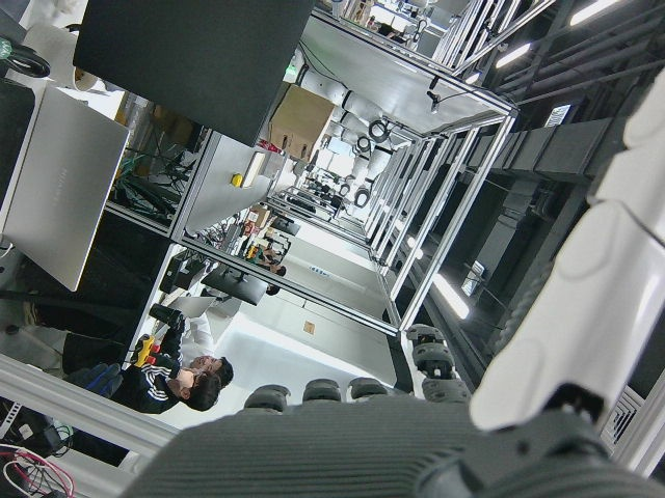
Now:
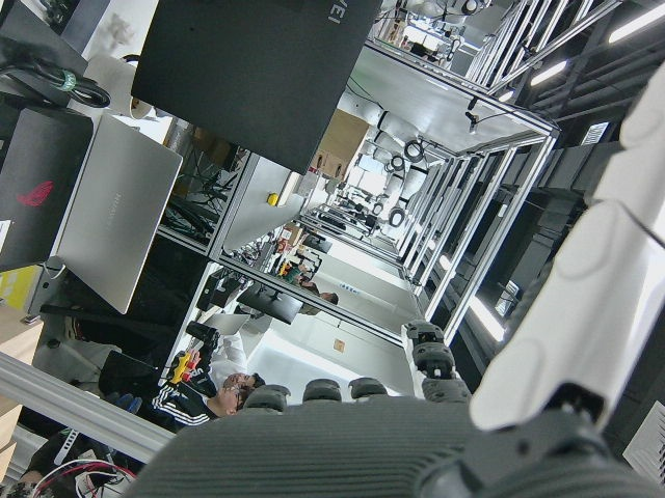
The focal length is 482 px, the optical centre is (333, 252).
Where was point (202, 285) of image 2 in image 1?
[164, 267]
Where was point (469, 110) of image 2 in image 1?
[430, 89]
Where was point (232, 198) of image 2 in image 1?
[193, 178]
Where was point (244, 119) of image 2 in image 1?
[191, 90]
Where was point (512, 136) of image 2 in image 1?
[474, 116]
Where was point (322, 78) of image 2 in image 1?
[269, 48]
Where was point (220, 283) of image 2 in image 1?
[184, 265]
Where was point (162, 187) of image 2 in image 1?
[111, 161]
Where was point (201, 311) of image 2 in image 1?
[164, 294]
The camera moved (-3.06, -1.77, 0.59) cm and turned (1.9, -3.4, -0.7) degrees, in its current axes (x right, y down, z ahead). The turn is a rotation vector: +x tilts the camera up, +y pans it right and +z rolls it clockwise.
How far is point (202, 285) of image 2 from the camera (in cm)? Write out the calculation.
In image 1: (164, 267)
Lens distortion: small
Without the rotation = (164, 267) rotated by (-1.9, 3.4, 0.7) degrees = (195, 281)
Parallax in x = 195 − 202 = -7 px, too small to triangulate
Depth by eye ≈ 225.1 cm
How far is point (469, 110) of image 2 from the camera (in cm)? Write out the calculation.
In image 1: (430, 89)
Lens distortion: small
Without the rotation = (430, 89) rotated by (-1.9, 3.4, 0.7) degrees = (461, 106)
Parallax in x = 461 − 469 = -8 px, too small to triangulate
Depth by eye ≈ 219.1 cm
